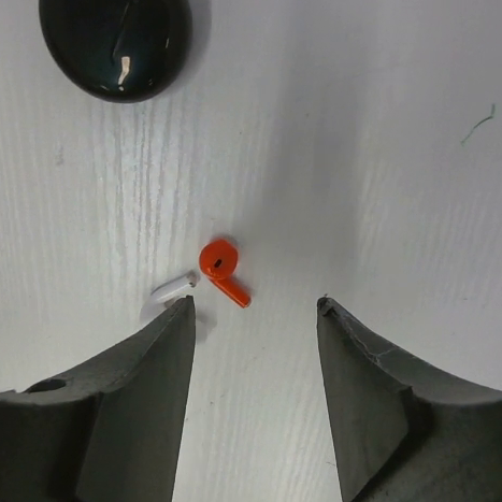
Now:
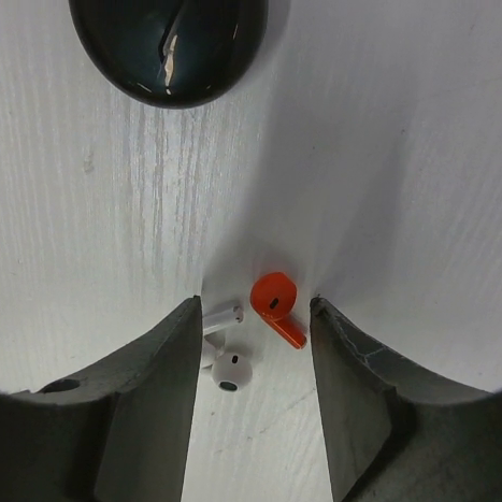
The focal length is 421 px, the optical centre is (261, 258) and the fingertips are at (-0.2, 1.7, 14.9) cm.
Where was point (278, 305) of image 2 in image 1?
[222, 265]
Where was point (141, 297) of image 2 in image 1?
[108, 273]
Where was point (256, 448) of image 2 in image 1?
[218, 413]
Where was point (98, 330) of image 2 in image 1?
[71, 307]
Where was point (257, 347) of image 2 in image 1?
[211, 312]
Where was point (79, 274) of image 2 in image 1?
[52, 256]
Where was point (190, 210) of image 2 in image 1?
[146, 191]
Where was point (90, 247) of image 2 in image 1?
[62, 231]
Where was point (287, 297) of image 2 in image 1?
[229, 258]
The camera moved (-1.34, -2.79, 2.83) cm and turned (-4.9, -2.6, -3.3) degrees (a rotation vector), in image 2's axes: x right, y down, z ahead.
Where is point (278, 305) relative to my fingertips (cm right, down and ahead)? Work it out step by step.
Match in image 1: (222, 265)
Lens distortion: small
Corrected for the turn = (222, 265) rotated by (4.9, 2.6, 3.3) degrees = (242, 227)
Shift in y = 227 − 305 = -78 px
Pixels from centre = 227 − 258 = -31 px
Depth = (focal length × move down − pixels from centre × move ahead) ÷ shift = (421 × (-2.79) − (-31) × 2.83) ÷ (-78) = (-1174.59 − (-87.73)) ÷ (-78) = -1086.86 ÷ (-78) = 13.9 cm
Right of the camera = (x − centre x) × depth ÷ focal length = (278 − 261) × 13.9 ÷ 421 = 0.6 cm
Down from the camera = (y − centre y) × depth ÷ focal length = (305 − 258) × 13.9 ÷ 421 = 1.6 cm
From the fingertips = (right, down, depth) − fingertips = (0.6, 1.6, 13.9) − (-0.2, 1.7, 14.9) = (0.8, -0.1, -1.0) cm
Would closing now pinch that exact spot? yes
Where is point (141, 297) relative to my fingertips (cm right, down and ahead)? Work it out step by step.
Match in image 1: (108, 273)
Lens distortion: small
Corrected for the turn = (108, 273) rotated by (4.9, 2.6, 3.3) degrees = (130, 229)
Shift in y = 229 − 297 = -68 px
Pixels from centre = 229 − 258 = -29 px
Depth = (focal length × move down − pixels from centre × move ahead) ÷ shift = (421 × (-2.79) − (-29) × 2.83) ÷ (-68) = (-1174.59 − (-82.07)) ÷ (-68) = -1092.52 ÷ (-68) = 16.1 cm
Right of the camera = (x − centre x) × depth ÷ focal length = (141 − 261) × 16.1 ÷ 421 = -4.6 cm
Down from the camera = (y − centre y) × depth ÷ focal length = (297 − 258) × 16.1 ÷ 421 = 1.5 cm
From the fingertips = (right, down, depth) − fingertips = (-4.6, 1.5, 16.1) − (-0.2, 1.7, 14.9) = (-4.4, -0.2, 1.2) cm
Would closing now pinch that exact spot? maybe
